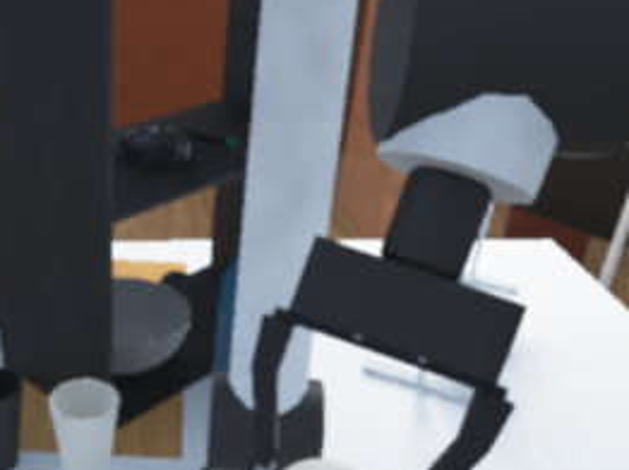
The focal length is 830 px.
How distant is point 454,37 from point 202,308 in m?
0.953

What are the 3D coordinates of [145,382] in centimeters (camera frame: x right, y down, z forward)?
(-22.9, 20.1, 109.6)

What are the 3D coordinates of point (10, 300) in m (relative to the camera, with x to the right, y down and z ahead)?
(-0.395, 0.085, 1.035)

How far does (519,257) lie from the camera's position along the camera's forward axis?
163.0 centimetres

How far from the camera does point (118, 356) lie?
1038 mm

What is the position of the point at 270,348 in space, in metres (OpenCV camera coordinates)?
(-0.023, 0.060, 0.431)

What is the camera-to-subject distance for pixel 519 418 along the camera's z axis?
3.796 feet

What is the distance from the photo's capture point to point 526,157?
41.7 centimetres

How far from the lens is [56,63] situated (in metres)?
0.848

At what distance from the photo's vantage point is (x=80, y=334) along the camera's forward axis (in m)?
0.964

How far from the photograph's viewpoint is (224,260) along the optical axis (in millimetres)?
1417

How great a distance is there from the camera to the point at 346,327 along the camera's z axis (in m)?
0.427

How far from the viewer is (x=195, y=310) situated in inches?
50.75

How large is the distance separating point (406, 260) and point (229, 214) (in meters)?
0.974
